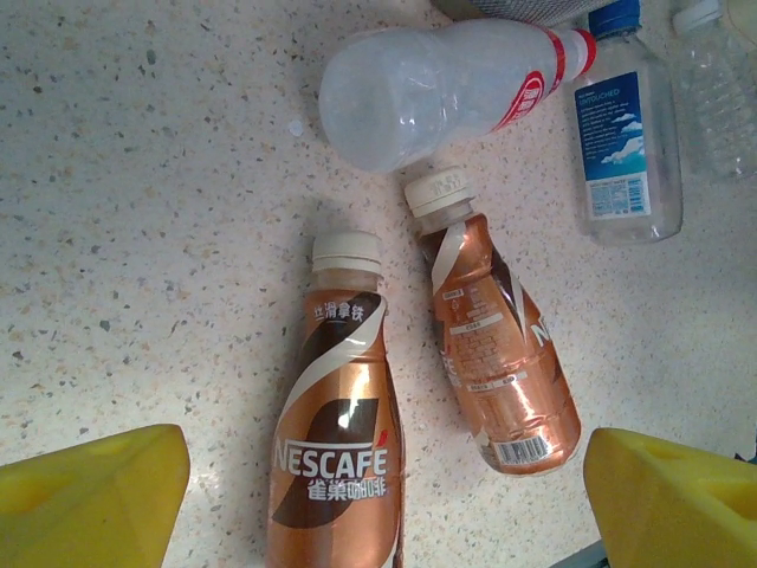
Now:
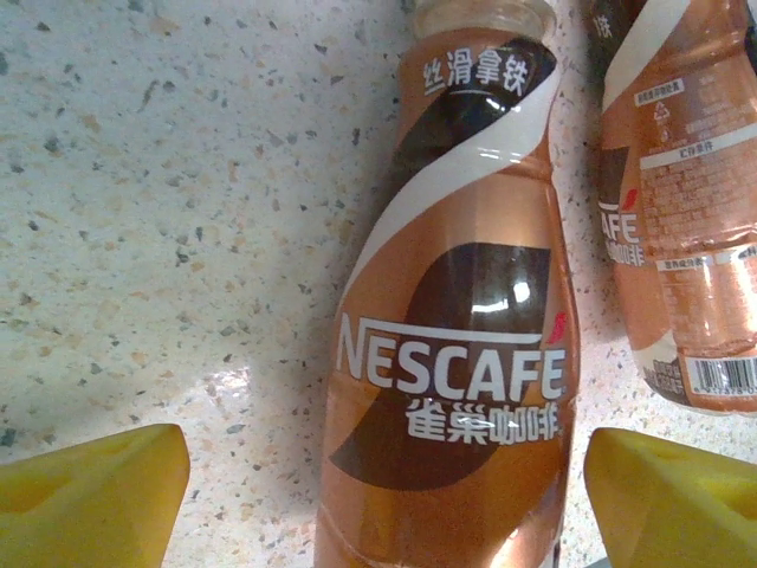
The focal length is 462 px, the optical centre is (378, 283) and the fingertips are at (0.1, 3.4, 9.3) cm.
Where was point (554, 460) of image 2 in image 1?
[385, 507]
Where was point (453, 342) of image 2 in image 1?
[328, 449]
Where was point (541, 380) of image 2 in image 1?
[373, 465]
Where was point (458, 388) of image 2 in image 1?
[331, 472]
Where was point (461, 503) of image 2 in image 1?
[336, 532]
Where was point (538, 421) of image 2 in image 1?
[373, 486]
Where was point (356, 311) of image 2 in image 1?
[283, 435]
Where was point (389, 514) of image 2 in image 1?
[301, 543]
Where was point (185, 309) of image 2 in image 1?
[189, 437]
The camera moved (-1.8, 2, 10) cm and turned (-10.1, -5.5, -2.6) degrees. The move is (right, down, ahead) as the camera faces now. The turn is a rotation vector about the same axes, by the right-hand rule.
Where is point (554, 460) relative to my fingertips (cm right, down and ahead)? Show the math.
Same point in image 1: (385, 507)
Lens distortion: small
With the camera's turn undone = (385, 507) rotated by (10.1, 5.5, 2.6) degrees = (420, 415)
Shift in x = 420 - 554 = -134 px
Pixels from centre = 420 - 378 = 42 px
Depth = (focal length * move right - pixels from centre * move ahead) / shift = (462 * (-1.8) - 42 * 10) / (-134) = (-831.6 - 420) / (-134) = -1251.6 / (-134) = 9.3 cm
Right of the camera = (x - centre x) * depth / focal length = (554 - 378) * 9.3 / 462 = 3.5 cm
Down from the camera = (y - centre y) * depth / focal length = (460 - 283) * 9.3 / 462 = 3.6 cm
From the fingertips = (right, down, depth) - fingertips = (3.5, 3.6, 9.3) - (0.1, 3.4, 9.3) = (3.4, 0.2, 0.0) cm
Between the fingers? maybe
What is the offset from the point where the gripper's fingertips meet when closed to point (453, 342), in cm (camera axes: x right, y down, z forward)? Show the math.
Same point in image 1: (328, 449)
Lens distortion: small
With the camera's turn undone = (328, 449) rotated by (10.1, 5.5, 2.6) degrees = (369, 360)
Shift in x = 369 - 453 = -84 px
Pixels from centre = 369 - 378 = -9 px
Depth = (focal length * move right - pixels from centre * move ahead) / shift = (462 * (-1.8) - (-9) * 10) / (-84) = (-831.6 - (-90)) / (-84) = -741.6 / (-84) = 8.8 cm
Right of the camera = (x - centre x) * depth / focal length = (453 - 378) * 8.8 / 462 = 1.4 cm
Down from the camera = (y - centre y) * depth / focal length = (342 - 283) * 8.8 / 462 = 1.1 cm
From the fingertips = (right, down, depth) - fingertips = (1.4, 1.1, 8.8) - (0.1, 3.4, 9.3) = (1.3, -2.3, -0.5) cm
Between the fingers? no
